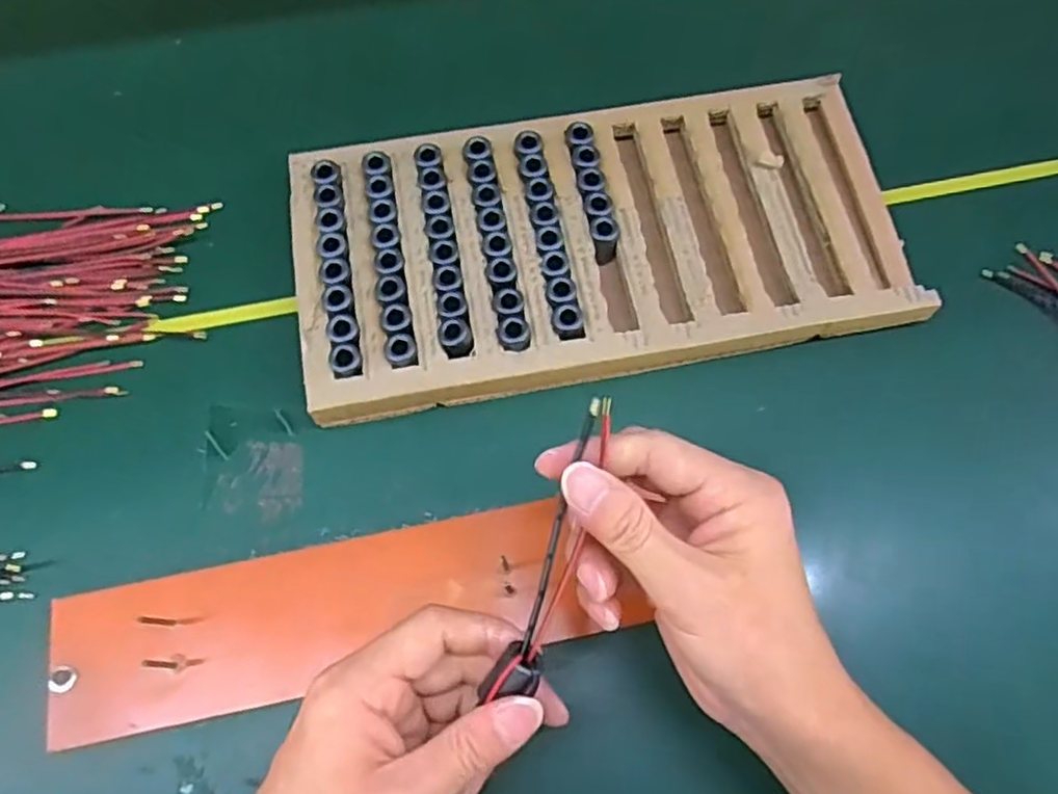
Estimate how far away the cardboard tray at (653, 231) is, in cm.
43.9
